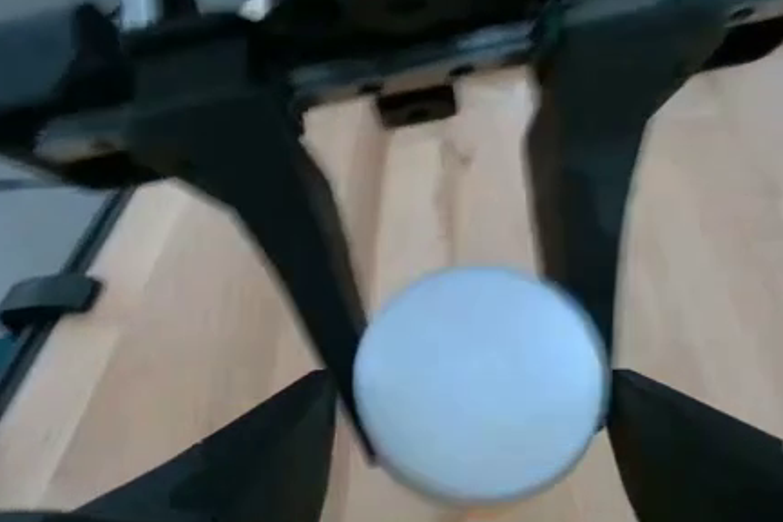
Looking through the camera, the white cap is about 0.11 metres away.
